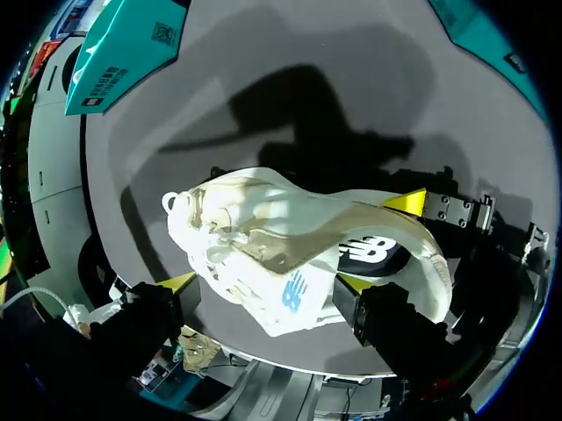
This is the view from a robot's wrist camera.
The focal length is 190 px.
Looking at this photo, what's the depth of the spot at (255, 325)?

about 11.5 in

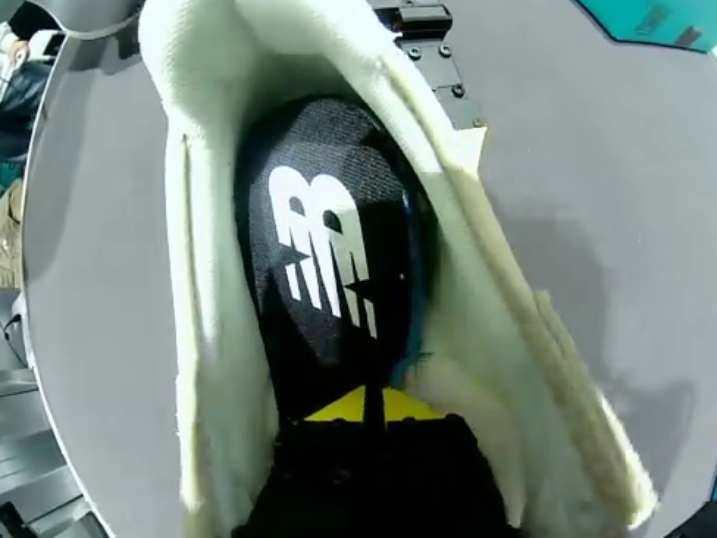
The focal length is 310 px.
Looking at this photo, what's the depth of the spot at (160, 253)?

about 6.4 in

